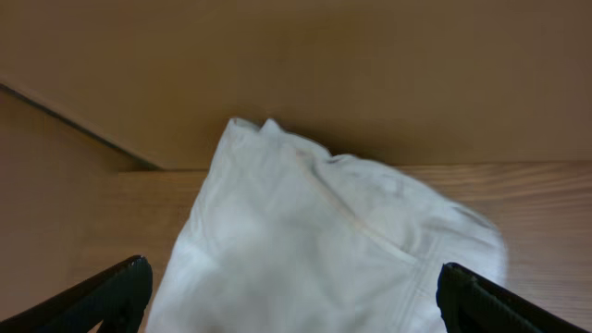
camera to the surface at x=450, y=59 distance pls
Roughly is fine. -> About 8 inches
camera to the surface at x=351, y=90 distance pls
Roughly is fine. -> About 9 inches
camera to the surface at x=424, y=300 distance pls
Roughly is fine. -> About 9 inches
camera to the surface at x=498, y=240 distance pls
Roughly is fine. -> About 10 inches
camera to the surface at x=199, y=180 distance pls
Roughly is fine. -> About 16 inches
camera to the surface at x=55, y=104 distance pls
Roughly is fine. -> About 11 inches
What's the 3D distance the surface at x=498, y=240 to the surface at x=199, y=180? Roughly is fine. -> About 14 inches
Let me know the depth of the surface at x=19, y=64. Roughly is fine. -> About 9 inches
